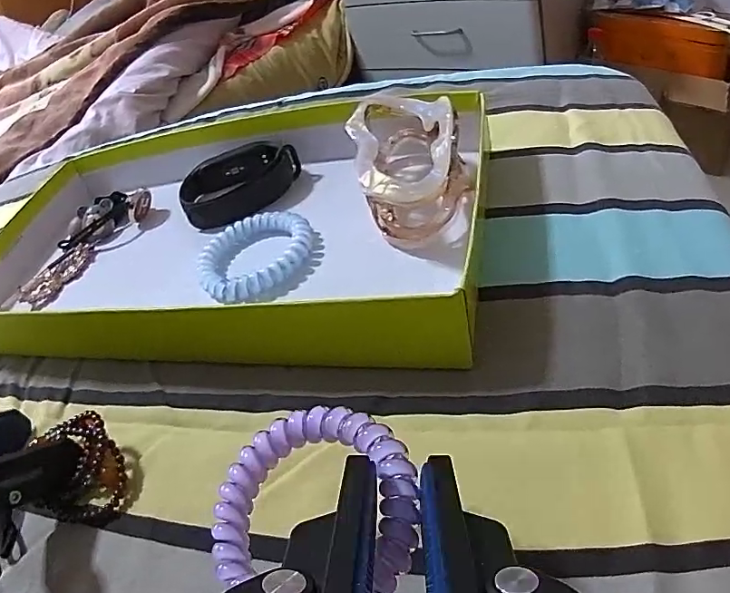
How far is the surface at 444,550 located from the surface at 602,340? 11.8cm.
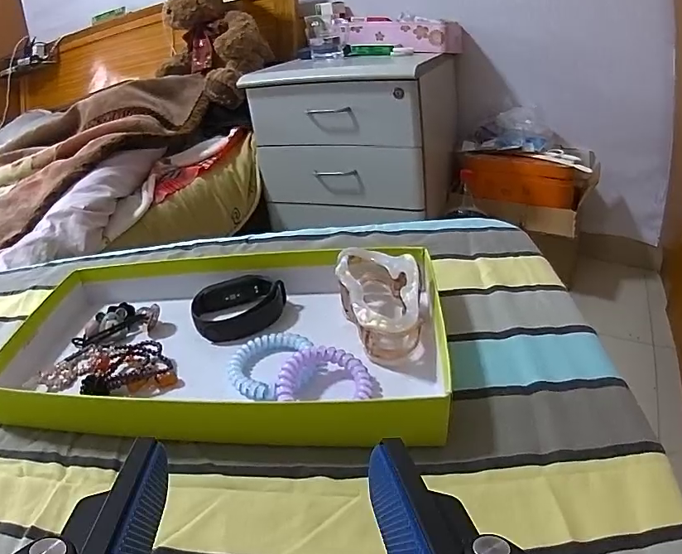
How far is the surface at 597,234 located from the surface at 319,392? 135.1cm.
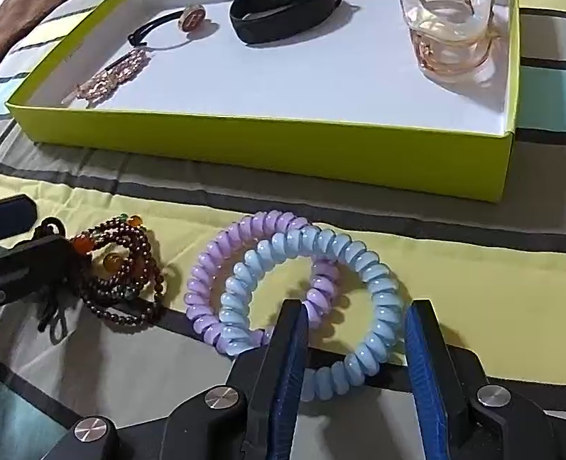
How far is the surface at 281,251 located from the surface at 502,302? 7.3cm.
